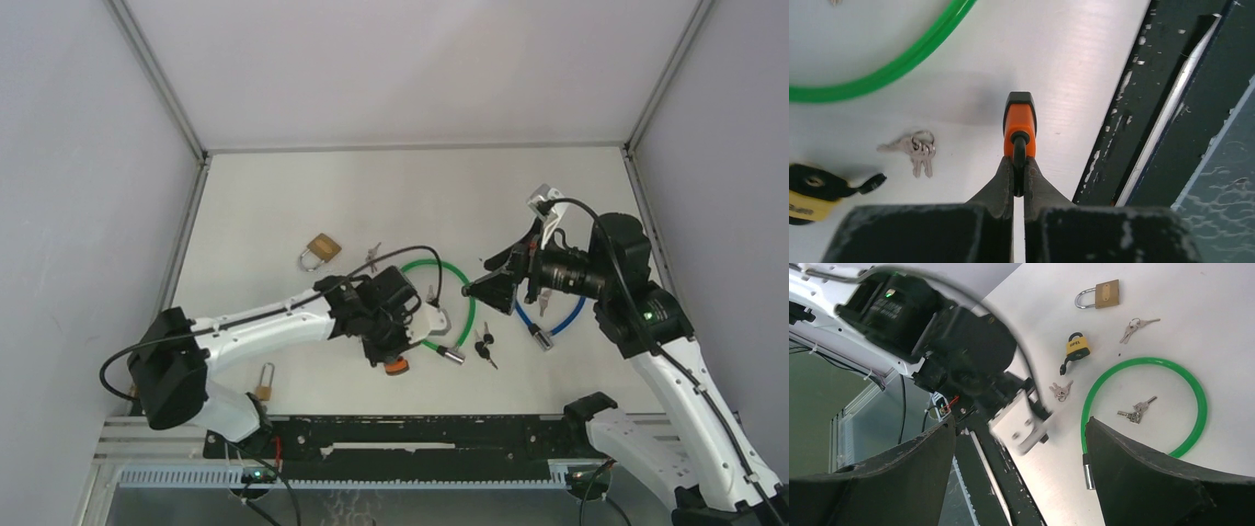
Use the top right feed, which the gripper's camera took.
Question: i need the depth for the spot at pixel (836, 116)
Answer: ~7.6 inches

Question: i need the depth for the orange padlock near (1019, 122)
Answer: ~5.7 inches

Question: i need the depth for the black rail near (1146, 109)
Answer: ~8.7 inches

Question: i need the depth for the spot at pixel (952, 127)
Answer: ~8.2 inches

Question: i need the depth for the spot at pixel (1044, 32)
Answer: ~7.2 inches

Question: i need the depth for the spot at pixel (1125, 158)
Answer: ~9.6 inches

